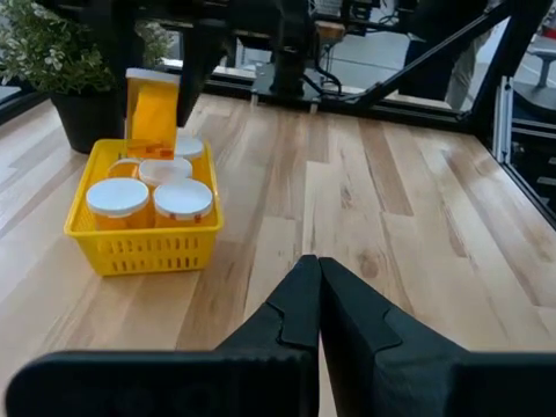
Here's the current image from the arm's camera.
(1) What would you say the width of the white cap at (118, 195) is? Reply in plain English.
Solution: The true width of the white cap at (118, 195) is 4.5 cm.
